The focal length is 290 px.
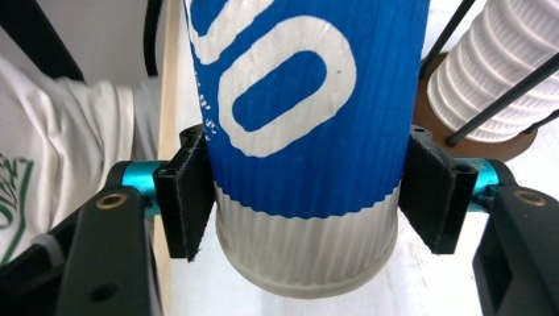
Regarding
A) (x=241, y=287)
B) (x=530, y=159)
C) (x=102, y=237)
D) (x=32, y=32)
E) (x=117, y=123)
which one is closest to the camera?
(x=102, y=237)

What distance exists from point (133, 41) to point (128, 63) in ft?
0.350

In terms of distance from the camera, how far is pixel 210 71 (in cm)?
6.6

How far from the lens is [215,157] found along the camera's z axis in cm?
7.9

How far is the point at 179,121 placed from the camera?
233 millimetres

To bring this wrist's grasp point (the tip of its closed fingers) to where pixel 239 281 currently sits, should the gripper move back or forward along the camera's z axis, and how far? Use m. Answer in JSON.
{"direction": "forward", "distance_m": 0.074}

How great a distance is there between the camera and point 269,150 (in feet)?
0.223

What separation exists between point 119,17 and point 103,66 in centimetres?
24.1

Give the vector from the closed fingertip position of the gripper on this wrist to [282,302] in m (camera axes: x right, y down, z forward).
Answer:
(-0.007, 0.086, 0.069)

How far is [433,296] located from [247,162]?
17.9 cm

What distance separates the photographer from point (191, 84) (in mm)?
248

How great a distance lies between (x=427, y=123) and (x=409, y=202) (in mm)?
157

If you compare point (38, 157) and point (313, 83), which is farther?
point (38, 157)

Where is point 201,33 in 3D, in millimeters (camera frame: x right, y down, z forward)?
(-17, -27, 63)

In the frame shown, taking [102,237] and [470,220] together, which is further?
[470,220]

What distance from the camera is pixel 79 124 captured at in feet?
0.924

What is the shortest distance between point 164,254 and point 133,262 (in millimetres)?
155

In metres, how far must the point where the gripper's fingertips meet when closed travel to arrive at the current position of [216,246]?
0.111

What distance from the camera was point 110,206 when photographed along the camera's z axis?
0.223 ft

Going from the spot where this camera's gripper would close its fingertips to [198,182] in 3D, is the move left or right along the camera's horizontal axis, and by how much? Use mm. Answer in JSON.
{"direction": "left", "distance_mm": 33}

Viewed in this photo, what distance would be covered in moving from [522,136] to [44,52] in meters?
0.577

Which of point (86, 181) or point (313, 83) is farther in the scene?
point (86, 181)

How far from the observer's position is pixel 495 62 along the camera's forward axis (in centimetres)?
16.9

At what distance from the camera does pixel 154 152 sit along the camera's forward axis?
31.8cm

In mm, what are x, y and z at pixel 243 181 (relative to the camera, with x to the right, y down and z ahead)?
(-9, 6, 75)

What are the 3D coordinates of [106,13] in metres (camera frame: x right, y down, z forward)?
(-0.675, -0.560, 1.106)

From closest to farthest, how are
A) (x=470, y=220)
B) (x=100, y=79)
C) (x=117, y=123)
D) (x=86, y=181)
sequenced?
1. (x=470, y=220)
2. (x=86, y=181)
3. (x=117, y=123)
4. (x=100, y=79)
